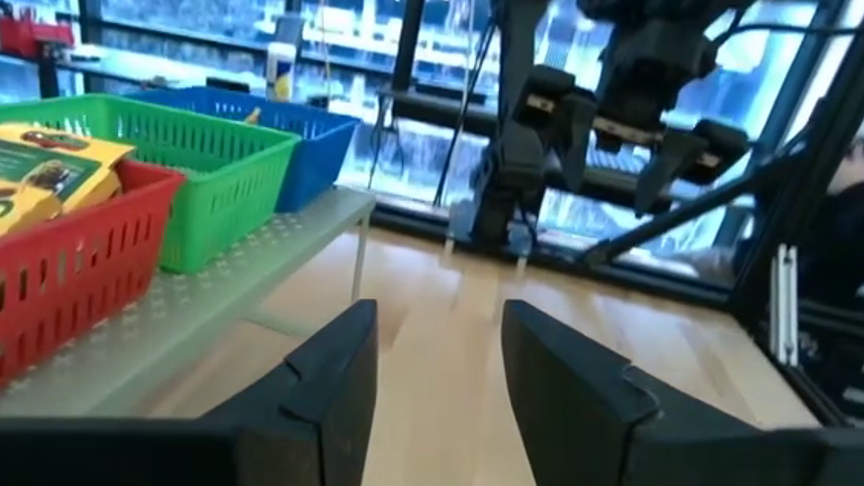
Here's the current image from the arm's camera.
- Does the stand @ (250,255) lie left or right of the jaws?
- Left.
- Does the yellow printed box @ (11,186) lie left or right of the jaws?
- Left.
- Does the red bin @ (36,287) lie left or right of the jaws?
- Left.
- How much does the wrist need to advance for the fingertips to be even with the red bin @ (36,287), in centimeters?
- About 4.5 centimeters.
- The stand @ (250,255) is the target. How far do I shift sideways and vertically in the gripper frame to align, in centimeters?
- Left: 9.2 centimeters; down: 5.1 centimeters.
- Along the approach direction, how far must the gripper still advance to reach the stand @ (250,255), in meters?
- About 0.166 meters.
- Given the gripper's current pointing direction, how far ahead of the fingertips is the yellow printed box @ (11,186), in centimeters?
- About 7.9 centimeters.
